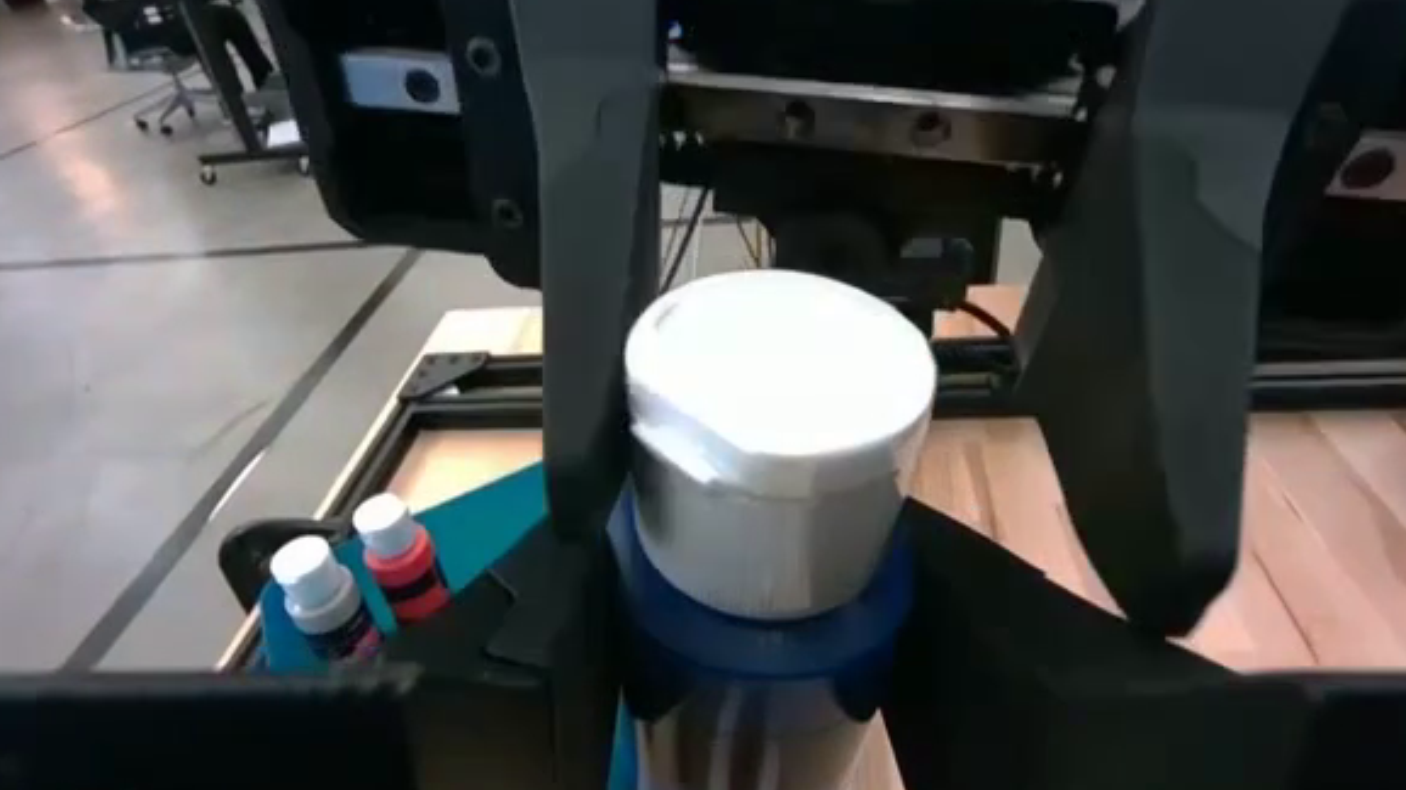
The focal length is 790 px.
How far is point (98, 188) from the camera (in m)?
3.927
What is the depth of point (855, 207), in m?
0.136
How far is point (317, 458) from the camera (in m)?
1.994
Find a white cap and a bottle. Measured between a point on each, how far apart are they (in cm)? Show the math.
White cap: at (385, 526), depth ~ 39.1 cm
Bottle: at (327, 608), depth ~ 38.3 cm
Difference in the image plane ~ 4.7 cm
Depth difference = 39.1 - 38.3 = 0.8 cm
Total distance = sqrt(difference in the image plane**2 + depth difference**2) = sqrt(4.7**2 + 0.8**2) = 4.8 cm
